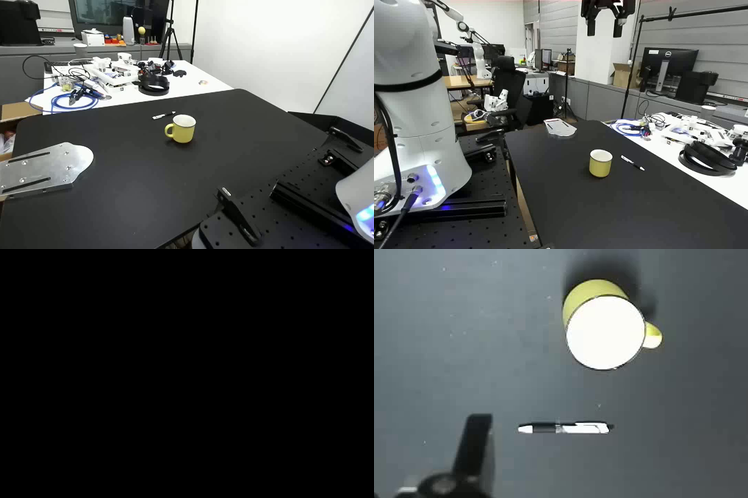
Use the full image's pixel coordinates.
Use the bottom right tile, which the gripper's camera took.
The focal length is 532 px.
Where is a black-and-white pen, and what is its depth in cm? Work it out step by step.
Pixel: (574, 428)
Opposite edges: (517, 428), (612, 428)
Apparent size = 612 - 517 = 95 px
True size ~ 14.0 cm
Depth = focal length * true size / apparent size = 532 * 14.0 / 95 = 78.4 cm
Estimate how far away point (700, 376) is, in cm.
75.8
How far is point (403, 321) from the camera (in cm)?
69.0
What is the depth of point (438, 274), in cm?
66.5
